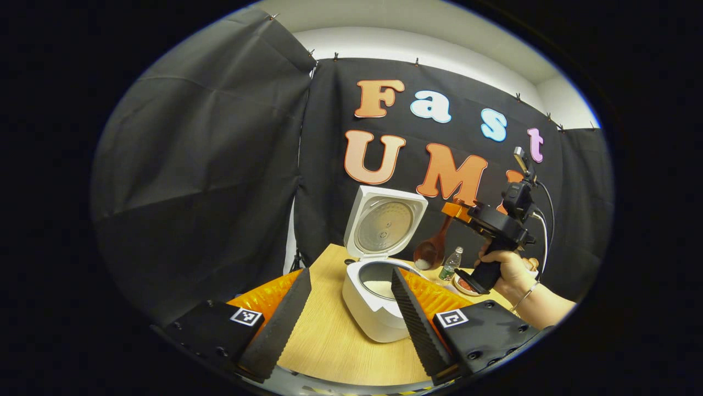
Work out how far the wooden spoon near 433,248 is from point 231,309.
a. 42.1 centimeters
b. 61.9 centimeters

a.

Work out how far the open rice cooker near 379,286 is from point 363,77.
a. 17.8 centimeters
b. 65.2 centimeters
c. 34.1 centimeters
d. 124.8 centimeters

d.

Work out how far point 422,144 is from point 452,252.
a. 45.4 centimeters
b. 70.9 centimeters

b.

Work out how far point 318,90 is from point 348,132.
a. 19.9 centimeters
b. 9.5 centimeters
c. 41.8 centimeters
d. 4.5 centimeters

c.

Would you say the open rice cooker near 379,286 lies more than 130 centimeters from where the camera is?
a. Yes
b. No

b.

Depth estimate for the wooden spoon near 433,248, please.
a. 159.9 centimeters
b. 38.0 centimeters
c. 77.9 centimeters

b.

